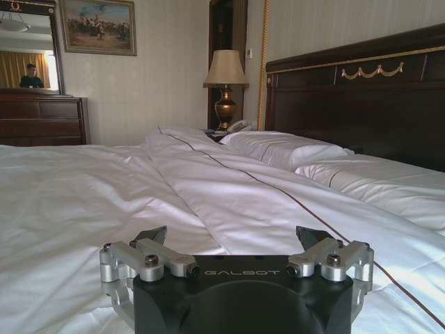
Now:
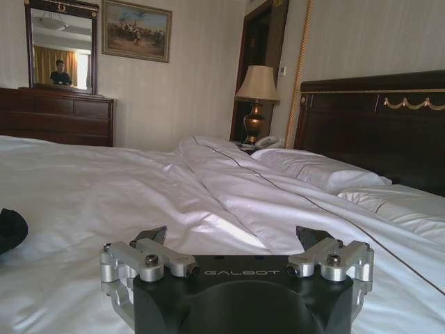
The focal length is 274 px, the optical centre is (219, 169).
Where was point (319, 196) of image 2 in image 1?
[261, 170]
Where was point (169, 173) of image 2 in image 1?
[128, 165]
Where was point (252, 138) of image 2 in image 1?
[225, 124]
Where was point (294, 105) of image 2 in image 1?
[262, 87]
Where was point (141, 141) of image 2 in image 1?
[117, 138]
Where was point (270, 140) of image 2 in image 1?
[242, 125]
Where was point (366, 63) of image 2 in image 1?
[324, 36]
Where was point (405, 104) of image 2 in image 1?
[360, 73]
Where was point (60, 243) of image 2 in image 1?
out of view
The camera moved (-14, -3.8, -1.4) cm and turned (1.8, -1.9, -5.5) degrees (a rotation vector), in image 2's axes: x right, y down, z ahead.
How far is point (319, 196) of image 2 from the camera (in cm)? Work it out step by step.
Match in image 1: (261, 170)
Lens distortion: small
With the camera's turn undone = (261, 170) rotated by (-1.8, 1.9, 5.5) degrees = (270, 183)
Shift in x = 270 − 319 = -49 px
Pixels from centre = 270 − 219 = 51 px
Depth = (focal length × move right − pixels from centre × move ahead) ÷ shift = (274 × (-14) − 51 × (-1.4)) ÷ (-49) = (-3836 − (-71.4)) ÷ (-49) = -3764.6 ÷ (-49) = 76.8 cm
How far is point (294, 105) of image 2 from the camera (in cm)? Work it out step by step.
Match in image 1: (262, 87)
Lens distortion: small
With the camera's turn undone = (262, 87) rotated by (-1.8, 1.9, 5.5) degrees = (278, 101)
Shift in x = 278 − 294 = -16 px
Pixels from centre = 278 − 219 = 59 px
Depth = (focal length × move right − pixels from centre × move ahead) ÷ shift = (274 × (-14) − 59 × (-1.4)) ÷ (-16) = (-3836 − (-82.6)) ÷ (-16) = -3753.4 ÷ (-16) = 234.6 cm
